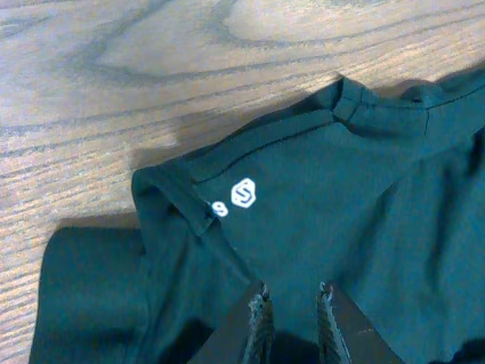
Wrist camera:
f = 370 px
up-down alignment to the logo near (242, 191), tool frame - 4.0 centimetres down.
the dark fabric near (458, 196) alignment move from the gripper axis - 12.3 centimetres to the right / 7.0 centimetres down.
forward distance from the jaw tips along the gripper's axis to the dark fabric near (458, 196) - 17.0 centimetres.
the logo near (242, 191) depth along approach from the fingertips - 12.7 centimetres.
